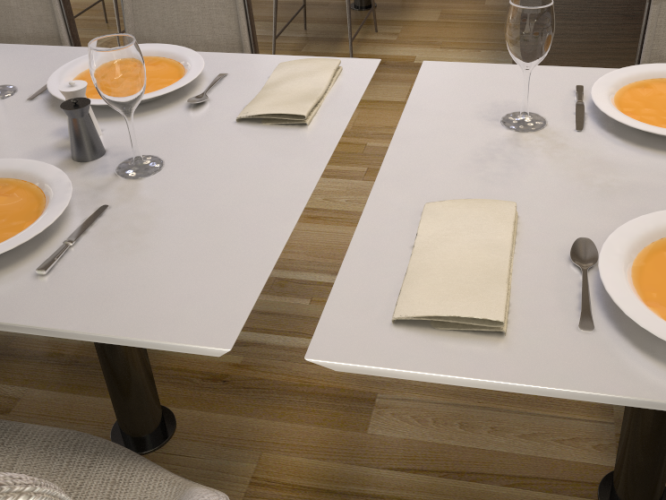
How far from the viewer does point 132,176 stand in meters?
1.36

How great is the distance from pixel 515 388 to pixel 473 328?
9cm

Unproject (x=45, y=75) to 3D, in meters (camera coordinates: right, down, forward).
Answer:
(-0.63, -0.38, 1.76)

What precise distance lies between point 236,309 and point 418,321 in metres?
0.24

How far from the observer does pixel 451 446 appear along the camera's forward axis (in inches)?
71.2

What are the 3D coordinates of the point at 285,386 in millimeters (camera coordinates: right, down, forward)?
(-117, 335, 2000)

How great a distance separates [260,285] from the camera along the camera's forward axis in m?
1.09

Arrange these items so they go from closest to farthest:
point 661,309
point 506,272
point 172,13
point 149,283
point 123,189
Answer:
point 661,309
point 506,272
point 149,283
point 123,189
point 172,13

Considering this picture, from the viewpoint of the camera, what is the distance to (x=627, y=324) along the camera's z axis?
0.97 m

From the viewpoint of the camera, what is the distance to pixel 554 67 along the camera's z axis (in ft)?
5.32

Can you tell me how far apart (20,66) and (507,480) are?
4.64ft

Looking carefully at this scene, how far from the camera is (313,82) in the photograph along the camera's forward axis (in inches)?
62.8

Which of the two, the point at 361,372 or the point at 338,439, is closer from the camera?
the point at 361,372

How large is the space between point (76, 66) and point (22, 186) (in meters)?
0.49

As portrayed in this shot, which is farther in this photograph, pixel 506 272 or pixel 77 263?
pixel 77 263

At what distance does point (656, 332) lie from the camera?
0.91 meters

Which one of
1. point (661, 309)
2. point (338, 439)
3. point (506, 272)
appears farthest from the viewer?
point (338, 439)

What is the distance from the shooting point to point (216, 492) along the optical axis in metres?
1.01

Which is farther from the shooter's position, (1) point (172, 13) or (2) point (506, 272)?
(1) point (172, 13)

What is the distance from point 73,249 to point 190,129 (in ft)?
1.28

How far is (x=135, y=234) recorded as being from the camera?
1.22 meters

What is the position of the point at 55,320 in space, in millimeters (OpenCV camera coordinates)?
(-360, 90, 1063)

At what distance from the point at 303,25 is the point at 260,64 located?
8.22 ft
